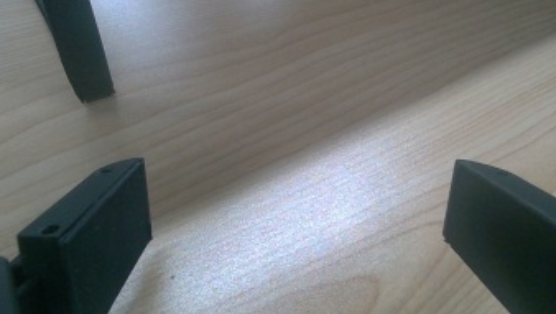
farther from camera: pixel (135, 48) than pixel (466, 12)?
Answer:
No
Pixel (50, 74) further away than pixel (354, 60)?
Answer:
No
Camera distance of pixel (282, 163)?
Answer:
5.6 in
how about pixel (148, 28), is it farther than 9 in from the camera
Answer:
No
